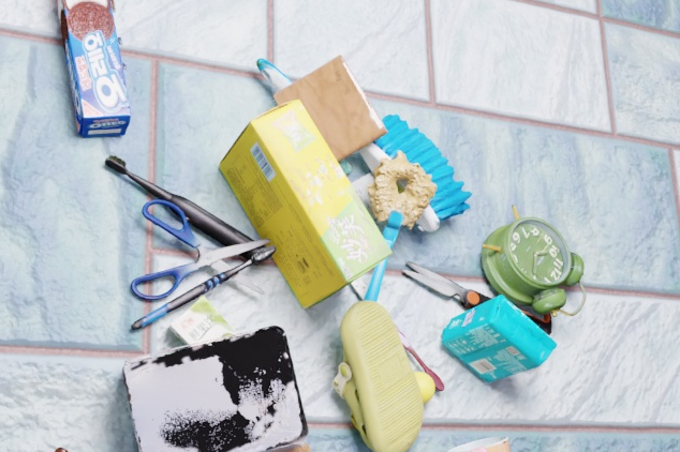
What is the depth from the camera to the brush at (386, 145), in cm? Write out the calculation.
Edge pixels: (257, 60), (439, 226)
Real size parallel to the image plane: about 31.3 cm
Size in the image = sqrt((439 - 257)^2 + (226 - 60)^2) = 246 px
Focal length: about 980 px
Distance = focal length * real size / size in the image = 980 * 31.3 / 246 = 124.7 cm
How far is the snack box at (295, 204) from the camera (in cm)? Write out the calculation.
Edge pixels: (251, 120), (350, 283)
Real size parallel to the image plane: about 22.1 cm
Size in the image = sqrt((350 - 251)^2 + (283 - 120)^2) = 191 px
Distance = focal length * real size / size in the image = 980 * 22.1 / 191 = 113.4 cm
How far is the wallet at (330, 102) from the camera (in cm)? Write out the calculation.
Edge pixels: (306, 75), (353, 153)
Real size parallel to the image plane: about 11.2 cm
Size in the image = sqrt((353 - 306)^2 + (153 - 75)^2) = 91 px
Distance = focal length * real size / size in the image = 980 * 11.2 / 91 = 120.6 cm
